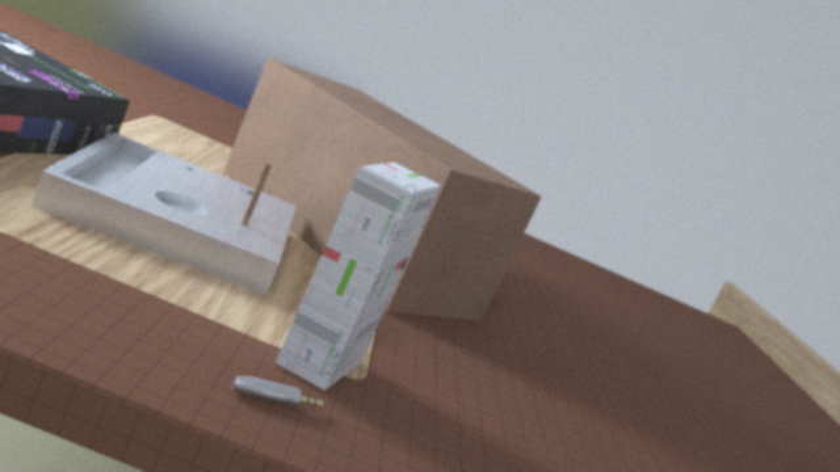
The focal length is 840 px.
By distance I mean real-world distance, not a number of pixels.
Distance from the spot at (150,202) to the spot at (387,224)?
roughly 18.7 cm
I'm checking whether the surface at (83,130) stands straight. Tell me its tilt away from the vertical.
roughly 0°
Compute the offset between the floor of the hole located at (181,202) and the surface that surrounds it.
roughly 0.5 cm
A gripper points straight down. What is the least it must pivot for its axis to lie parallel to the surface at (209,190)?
roughly 90°
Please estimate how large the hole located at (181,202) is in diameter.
roughly 3.5 cm
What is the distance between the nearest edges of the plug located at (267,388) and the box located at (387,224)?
roughly 2.2 cm
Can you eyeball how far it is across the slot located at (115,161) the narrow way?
roughly 2.7 cm
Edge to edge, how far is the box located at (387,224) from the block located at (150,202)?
roughly 5.2 cm
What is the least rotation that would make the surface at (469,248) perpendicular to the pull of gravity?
roughly 90°
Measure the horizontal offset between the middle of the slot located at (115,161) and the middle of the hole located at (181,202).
roughly 6.4 cm
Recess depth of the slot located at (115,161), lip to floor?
roughly 0.9 cm
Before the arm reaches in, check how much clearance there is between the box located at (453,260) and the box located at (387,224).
roughly 10.3 cm
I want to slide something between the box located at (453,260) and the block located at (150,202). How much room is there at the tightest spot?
roughly 0.8 cm
